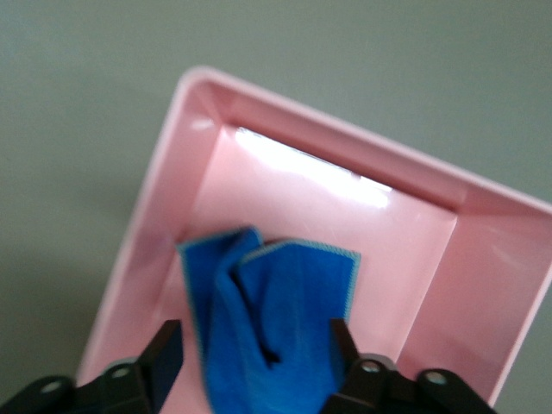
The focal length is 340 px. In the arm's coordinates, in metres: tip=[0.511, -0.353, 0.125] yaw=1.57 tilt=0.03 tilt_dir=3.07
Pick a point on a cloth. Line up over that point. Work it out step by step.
Cloth: pixel (265, 301)
Spot straight below the gripper: (262, 277)
Error right in the image ≈ 0.002 m
Error up in the image ≈ -0.018 m
Image right, in the arm's axes = (cos(yaw), sin(yaw)) = (cos(1.57), sin(1.57)) = (0.001, 1.000)
Image up, in the arm's axes = (-sin(yaw), cos(yaw)) = (-1.000, 0.001)
Move = error right × image right + error up × image up = 0.002 × (0.001, 1.000) + (-0.018) × (-1.000, 0.001) = (0.018, 0.002) m
Goal = tip + move = (0.511, -0.353) + (0.018, 0.002) = (0.529, -0.351) m
Distance to move = √(0.018² + 0.002²) = 0.018 m
Lined up before moving (within 0.02 m)? 0.018 < 0.02, so yes
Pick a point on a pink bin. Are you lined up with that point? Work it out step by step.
Pink bin: pixel (454, 246)
Spot straight below the gripper: (262, 277)
Error right in the image ≈ 0.164 m
Error up in the image ≈ 0.015 m
Image right, in the arm's axes = (cos(yaw), sin(yaw)) = (cos(1.57), sin(1.57)) = (0.001, 1.000)
Image up, in the arm's axes = (-sin(yaw), cos(yaw)) = (-1.000, 0.001)
Move = error right × image right + error up × image up = 0.164 × (0.001, 1.000) + 0.015 × (-1.000, 0.001) = (-0.015, 0.164) m
Goal = tip + move = (0.511, -0.353) + (-0.015, 0.164) = (0.496, -0.189) m
Distance to move = √((-0.015)² + 0.164²) = 0.165 m
Lined up (within 0.02 m)? 0.165 ≥ 0.02, so no
